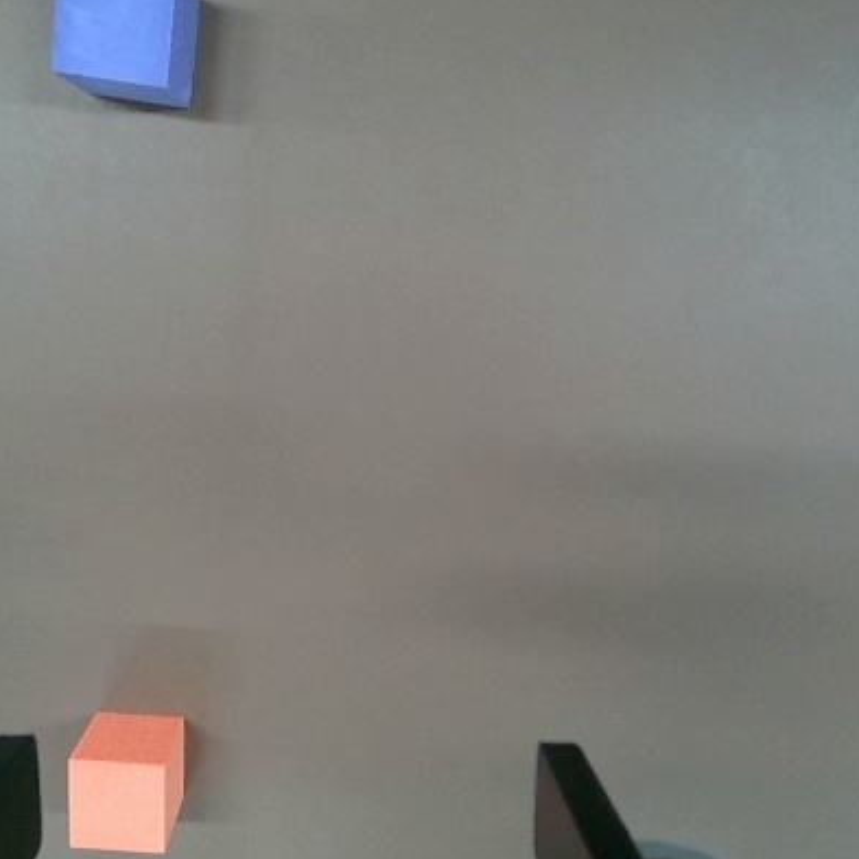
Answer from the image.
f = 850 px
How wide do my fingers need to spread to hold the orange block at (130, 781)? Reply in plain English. That'd be about 7.3 cm.
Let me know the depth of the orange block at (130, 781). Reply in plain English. 52.2 cm, roughly.
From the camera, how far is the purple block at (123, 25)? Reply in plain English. Its depth is about 42.4 cm.
